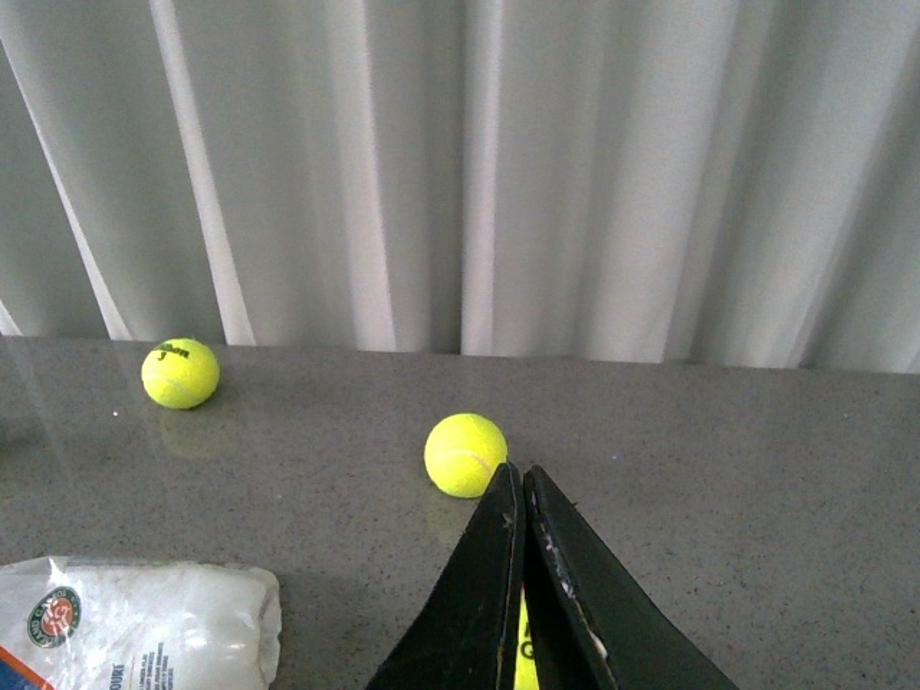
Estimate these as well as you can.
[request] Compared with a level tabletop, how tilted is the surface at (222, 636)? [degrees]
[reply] 29 degrees
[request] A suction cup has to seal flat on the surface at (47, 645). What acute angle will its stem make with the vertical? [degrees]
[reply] 6 degrees
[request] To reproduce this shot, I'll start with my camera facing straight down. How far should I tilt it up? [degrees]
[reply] 61 degrees
